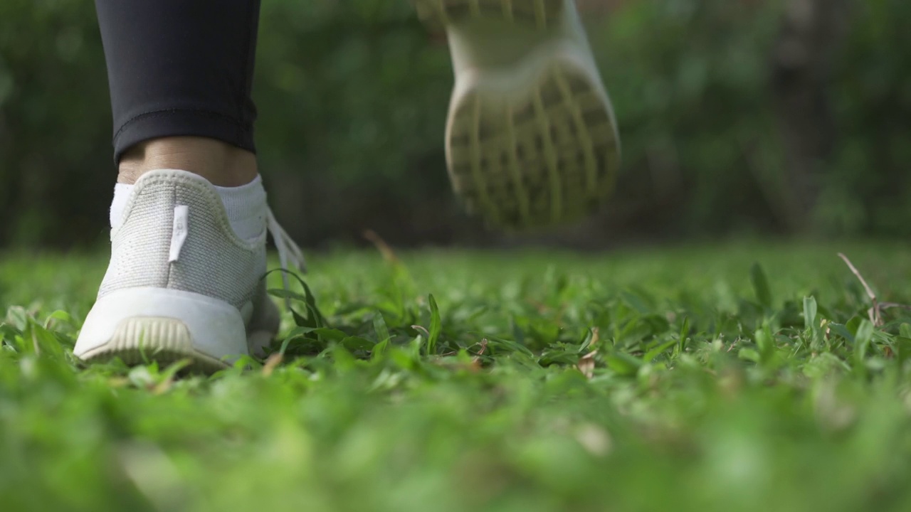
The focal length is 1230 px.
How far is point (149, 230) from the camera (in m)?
0.573
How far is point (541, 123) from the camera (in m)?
0.737
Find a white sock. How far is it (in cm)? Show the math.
Location: (233, 200)
Opposite edges: (112, 201), (265, 209)
Size in the image = √((265 - 112)² + (209 - 201)²) = 153 px
Physical size ≈ 7.6 cm
Distance from the camera = focal length × physical size / size in the image = 1230 × 7.6 / 153 = 61.1 cm
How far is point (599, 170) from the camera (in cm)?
77.1
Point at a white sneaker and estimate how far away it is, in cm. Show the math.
Location: (183, 279)
Opposite edges: (134, 363), (223, 205)
Size in the image = √((223 - 134)² + (363 - 205)²) = 181 px
Physical size ≈ 8.5 cm
Distance from the camera = focal length × physical size / size in the image = 1230 × 8.5 / 181 = 57.8 cm
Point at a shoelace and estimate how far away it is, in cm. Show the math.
Location: (285, 250)
Opposite edges: (270, 208), (289, 304)
Size in the image = √((289 - 270)² + (304 - 208)²) = 98 px
Physical size ≈ 5.4 cm
Distance from the camera = focal length × physical size / size in the image = 1230 × 5.4 / 98 = 67.8 cm
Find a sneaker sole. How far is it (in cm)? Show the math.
Location: (164, 330)
Opposite edges: (84, 326), (260, 333)
Size in the image = √((260 - 84)² + (333 - 326)²) = 176 px
Physical size ≈ 7.9 cm
Distance from the camera = focal length × physical size / size in the image = 1230 × 7.9 / 176 = 55.2 cm
